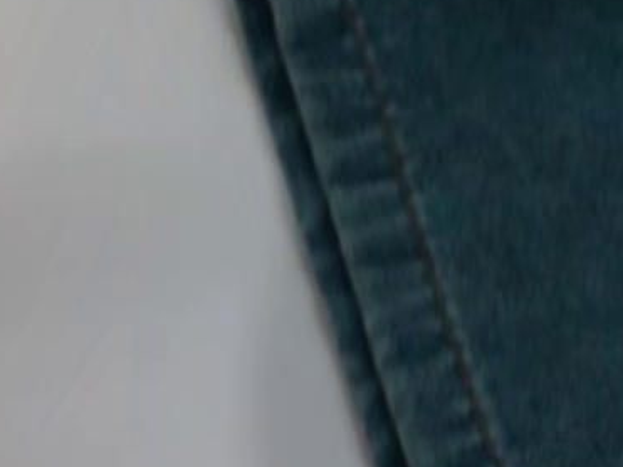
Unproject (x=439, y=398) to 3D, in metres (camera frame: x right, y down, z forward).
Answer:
(0.026, 0.034, 0.213)

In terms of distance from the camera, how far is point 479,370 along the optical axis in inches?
8.37

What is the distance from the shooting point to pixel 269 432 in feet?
0.70

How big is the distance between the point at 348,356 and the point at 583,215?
0.06 meters

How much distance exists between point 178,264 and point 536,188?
0.258ft

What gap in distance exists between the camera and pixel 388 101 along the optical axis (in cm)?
22.4

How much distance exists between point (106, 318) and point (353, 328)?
0.173ft

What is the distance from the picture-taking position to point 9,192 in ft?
0.74

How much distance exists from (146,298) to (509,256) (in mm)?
78

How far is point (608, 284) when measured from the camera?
214 millimetres

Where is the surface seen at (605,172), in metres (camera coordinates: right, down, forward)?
(0.062, -0.013, 0.217)

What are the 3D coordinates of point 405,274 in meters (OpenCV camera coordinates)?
(0.020, 0.009, 0.218)

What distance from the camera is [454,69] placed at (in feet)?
0.73

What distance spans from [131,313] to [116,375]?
1.3 cm

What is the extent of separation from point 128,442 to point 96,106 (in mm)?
74

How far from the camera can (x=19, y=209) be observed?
0.742 ft

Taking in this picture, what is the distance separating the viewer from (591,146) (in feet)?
0.72

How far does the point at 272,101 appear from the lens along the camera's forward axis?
22.8 centimetres
